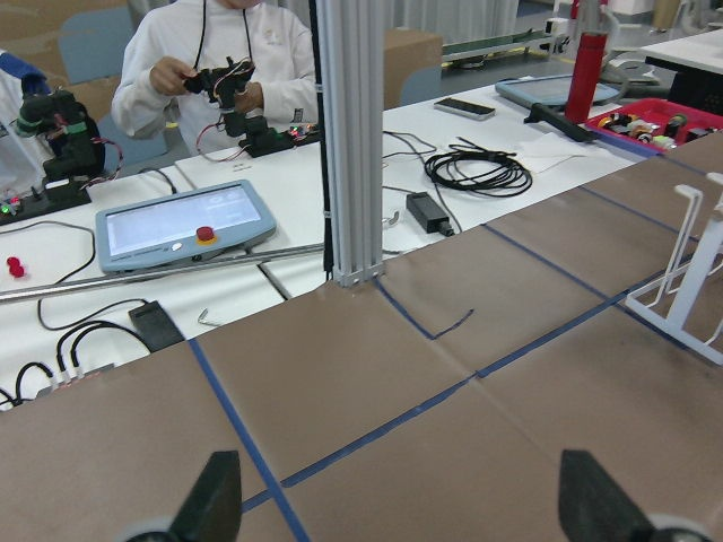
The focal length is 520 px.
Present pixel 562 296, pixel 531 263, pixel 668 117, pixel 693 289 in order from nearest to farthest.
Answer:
1. pixel 693 289
2. pixel 562 296
3. pixel 531 263
4. pixel 668 117

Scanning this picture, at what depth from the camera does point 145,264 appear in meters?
0.784

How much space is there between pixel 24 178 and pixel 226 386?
0.759m

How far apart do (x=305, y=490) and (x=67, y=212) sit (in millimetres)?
728

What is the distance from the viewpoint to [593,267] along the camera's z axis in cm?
68.9

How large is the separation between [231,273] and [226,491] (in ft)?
2.240

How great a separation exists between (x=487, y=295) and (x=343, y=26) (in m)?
0.348

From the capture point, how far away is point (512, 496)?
0.456 m

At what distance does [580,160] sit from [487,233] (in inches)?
17.51

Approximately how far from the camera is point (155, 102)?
1104mm

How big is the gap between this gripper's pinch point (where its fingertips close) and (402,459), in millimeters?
344

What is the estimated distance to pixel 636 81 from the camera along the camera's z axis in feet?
4.303

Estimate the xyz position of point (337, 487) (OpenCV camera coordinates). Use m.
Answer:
(-0.024, 0.190, 0.464)

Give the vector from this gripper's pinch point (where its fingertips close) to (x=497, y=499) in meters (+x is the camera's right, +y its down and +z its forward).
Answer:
(0.103, 0.139, 0.294)

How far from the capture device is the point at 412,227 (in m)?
0.885

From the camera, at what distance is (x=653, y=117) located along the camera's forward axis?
1192mm

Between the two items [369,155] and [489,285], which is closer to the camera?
[369,155]

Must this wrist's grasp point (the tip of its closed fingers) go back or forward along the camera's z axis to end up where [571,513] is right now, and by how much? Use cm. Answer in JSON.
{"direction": "back", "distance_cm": 2.2}

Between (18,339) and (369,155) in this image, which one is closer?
(369,155)

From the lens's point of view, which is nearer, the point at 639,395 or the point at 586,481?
the point at 586,481

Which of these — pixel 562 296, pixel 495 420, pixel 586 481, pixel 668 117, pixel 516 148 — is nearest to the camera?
pixel 586 481

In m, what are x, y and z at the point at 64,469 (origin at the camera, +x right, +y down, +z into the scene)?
(-0.275, 0.180, 0.480)

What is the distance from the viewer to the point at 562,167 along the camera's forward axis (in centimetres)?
104.4

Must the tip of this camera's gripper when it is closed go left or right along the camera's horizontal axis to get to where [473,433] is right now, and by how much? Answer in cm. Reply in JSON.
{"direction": "right", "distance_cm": 9.3}

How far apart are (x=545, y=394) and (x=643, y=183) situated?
494mm

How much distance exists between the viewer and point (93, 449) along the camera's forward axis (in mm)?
494

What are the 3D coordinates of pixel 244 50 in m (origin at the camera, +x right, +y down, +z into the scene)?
(-0.270, -0.504, 1.183)
